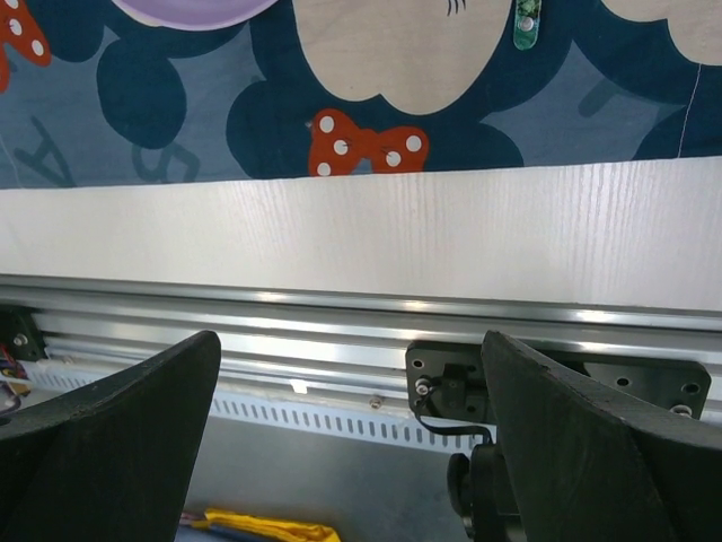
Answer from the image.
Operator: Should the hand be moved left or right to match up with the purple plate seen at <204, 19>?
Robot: Left, that's it.
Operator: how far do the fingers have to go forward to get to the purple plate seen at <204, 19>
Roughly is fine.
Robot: 0.19 meters along the approach axis.
